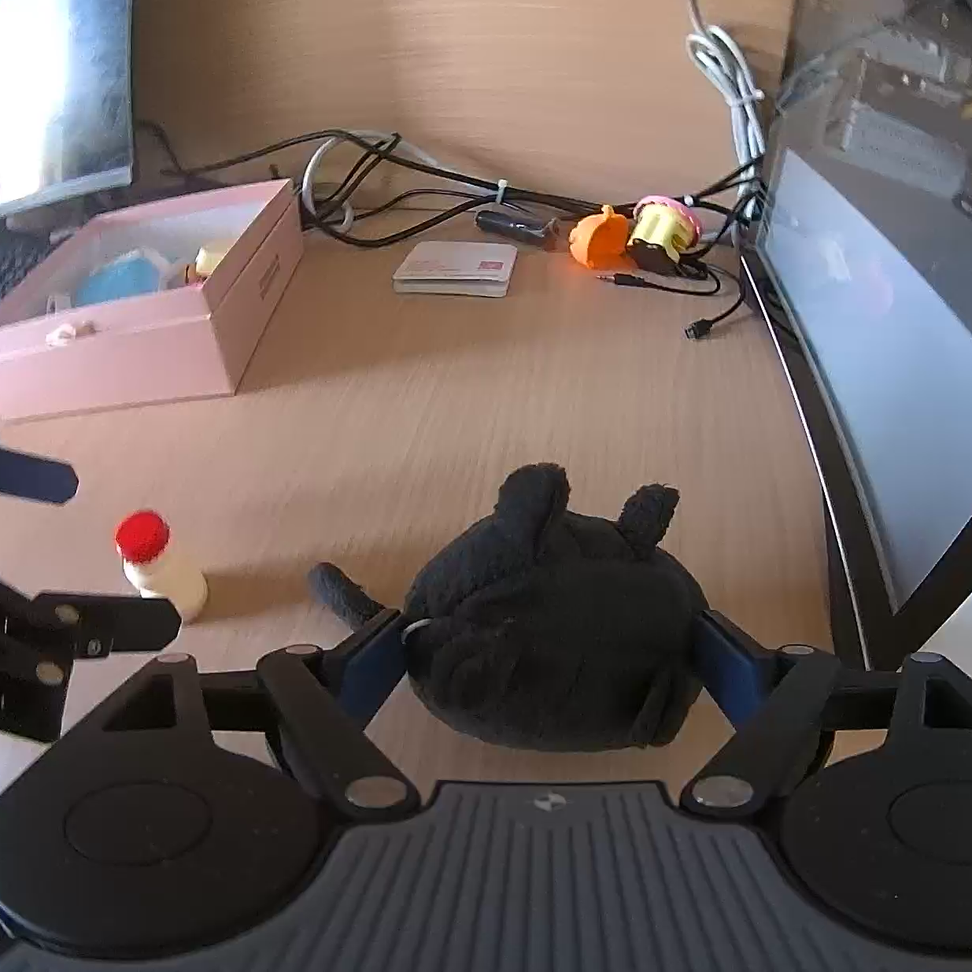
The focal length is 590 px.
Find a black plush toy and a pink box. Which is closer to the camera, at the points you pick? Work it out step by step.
Black plush toy: pixel (548, 629), depth ≈ 11.7 cm
Pink box: pixel (168, 345), depth ≈ 26.0 cm
Comparison: 11.7 < 26.0
Answer: black plush toy
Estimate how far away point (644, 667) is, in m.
0.117
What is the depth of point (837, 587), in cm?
22.0
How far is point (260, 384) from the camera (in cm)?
30.0
